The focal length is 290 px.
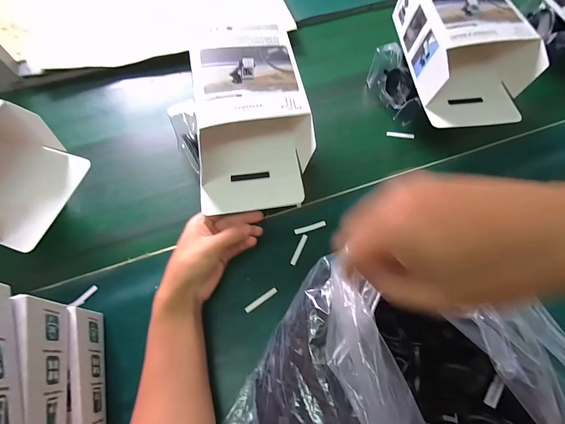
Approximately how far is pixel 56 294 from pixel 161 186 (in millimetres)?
205

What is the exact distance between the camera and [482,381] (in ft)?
0.933

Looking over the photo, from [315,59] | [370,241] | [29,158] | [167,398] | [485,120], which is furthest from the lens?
[315,59]

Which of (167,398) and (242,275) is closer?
(167,398)

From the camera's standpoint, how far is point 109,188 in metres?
0.454

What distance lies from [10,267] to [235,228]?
0.903ft

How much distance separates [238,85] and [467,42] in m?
0.318

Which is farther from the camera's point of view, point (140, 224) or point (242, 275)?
point (140, 224)

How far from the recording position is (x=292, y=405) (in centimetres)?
27.1

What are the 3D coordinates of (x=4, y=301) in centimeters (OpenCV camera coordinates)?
(-20.6, 6.6, 21.3)

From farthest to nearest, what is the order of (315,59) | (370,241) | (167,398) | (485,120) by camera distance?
1. (315,59)
2. (485,120)
3. (167,398)
4. (370,241)

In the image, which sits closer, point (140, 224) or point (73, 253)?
point (73, 253)

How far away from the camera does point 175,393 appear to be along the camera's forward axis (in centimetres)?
27.3

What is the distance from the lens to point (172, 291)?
30.1 cm

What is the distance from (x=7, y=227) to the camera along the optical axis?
345 millimetres

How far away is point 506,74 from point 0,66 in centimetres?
81.6

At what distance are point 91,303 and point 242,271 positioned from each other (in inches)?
7.60

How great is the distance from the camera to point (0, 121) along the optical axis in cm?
33.6

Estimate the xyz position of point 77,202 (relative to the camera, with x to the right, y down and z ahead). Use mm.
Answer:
(-302, -14, 424)

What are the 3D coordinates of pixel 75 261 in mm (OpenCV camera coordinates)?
(-283, 67, 392)

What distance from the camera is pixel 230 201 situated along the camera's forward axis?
365mm

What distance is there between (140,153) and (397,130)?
449mm

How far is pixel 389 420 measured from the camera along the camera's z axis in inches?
7.99
